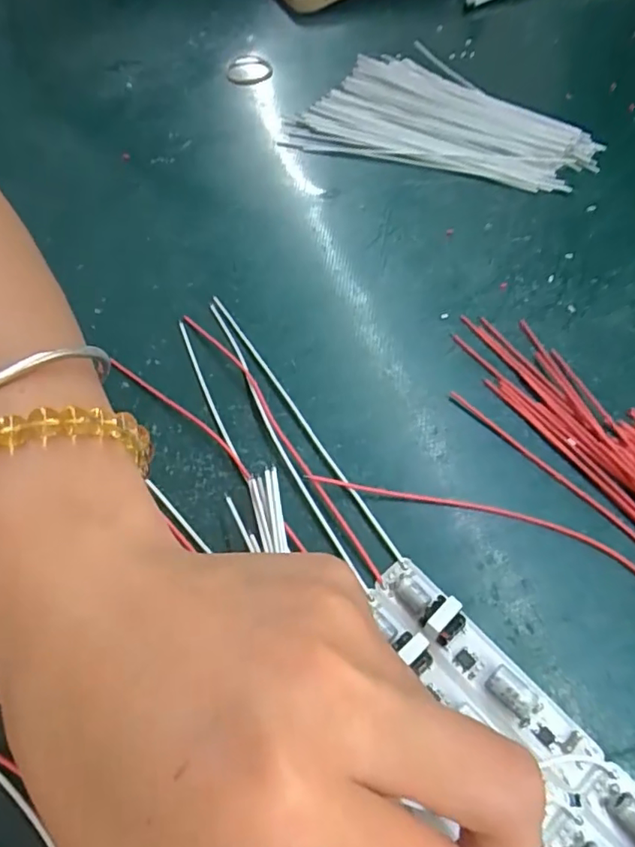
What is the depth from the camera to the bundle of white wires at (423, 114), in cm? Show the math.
Edges: (297, 116), (597, 170)
Real size across the view ≈ 16.3 cm
Apparent size = sqrt((597 - 297)^2 + (170 - 116)^2) = 305 px
Focal length ≈ 560 px
Depth = focal length * real size / apparent size = 560 * 16.3 / 305 = 29.9 cm
